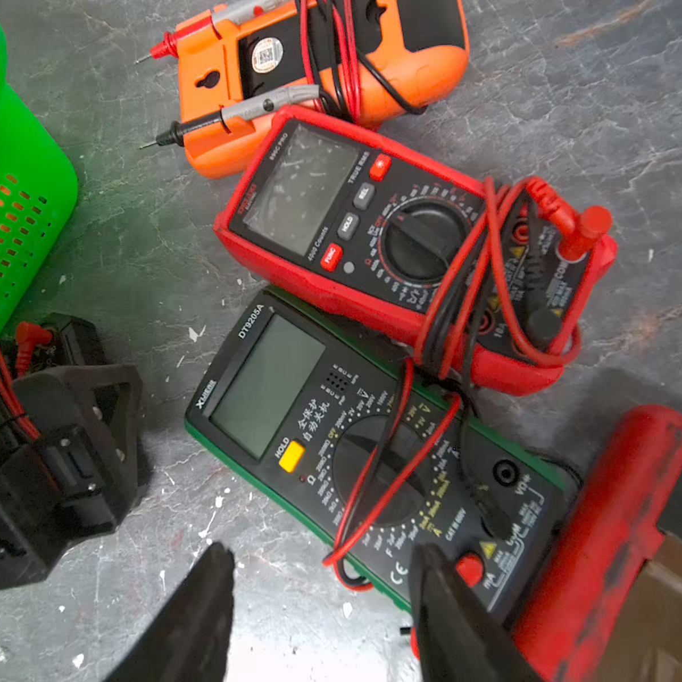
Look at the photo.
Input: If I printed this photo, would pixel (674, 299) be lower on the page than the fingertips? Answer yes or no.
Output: No.
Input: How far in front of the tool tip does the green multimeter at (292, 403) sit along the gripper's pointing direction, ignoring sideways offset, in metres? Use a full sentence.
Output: The forward distance from the fingertips along the approach axis to the green multimeter at (292, 403) is 0.091 m.
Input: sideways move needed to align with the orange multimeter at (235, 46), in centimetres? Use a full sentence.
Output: The left-right offset of the orange multimeter at (235, 46) with respect to the end effector is 5.7 cm to the left.
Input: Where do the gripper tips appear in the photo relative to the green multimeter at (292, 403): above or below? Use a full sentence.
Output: In the photo, the gripper tips are below the green multimeter at (292, 403).
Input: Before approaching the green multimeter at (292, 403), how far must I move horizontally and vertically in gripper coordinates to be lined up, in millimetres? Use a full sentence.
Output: The alignment correction needed for the green multimeter at (292, 403) in the gripper's frame is 18 mm to the left and 20 mm down.
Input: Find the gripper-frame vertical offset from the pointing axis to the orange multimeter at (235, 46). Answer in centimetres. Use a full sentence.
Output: The gripper's vertical error to the orange multimeter at (235, 46), expressed in its own frame, is 13.3 cm up.
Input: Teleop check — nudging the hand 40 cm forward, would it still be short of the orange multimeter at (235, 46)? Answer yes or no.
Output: No
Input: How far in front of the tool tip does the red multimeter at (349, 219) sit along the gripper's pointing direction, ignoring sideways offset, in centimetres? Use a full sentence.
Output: The red multimeter at (349, 219) lies ahead of the gripper tips, along the gripper axis, by 11.8 cm.
